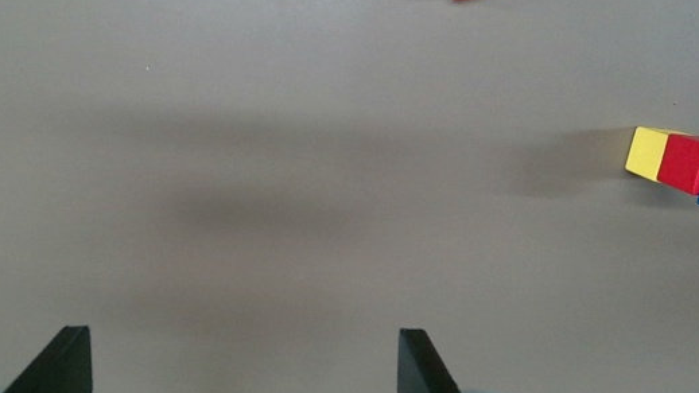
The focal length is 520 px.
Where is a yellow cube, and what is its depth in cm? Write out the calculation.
Location: (648, 152)
Opposite edges: (643, 176), (662, 128)
Apparent size = sqrt((662 - 643)**2 + (176 - 128)**2) = 52 px
Physical size ~ 5.3 cm
Depth = focal length * physical size / apparent size = 520 * 5.3 / 52 = 53.0 cm
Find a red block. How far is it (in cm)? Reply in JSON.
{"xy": [684, 163], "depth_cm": 49.0}
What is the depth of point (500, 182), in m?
0.563
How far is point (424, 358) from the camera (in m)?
0.129
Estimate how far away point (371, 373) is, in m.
0.614
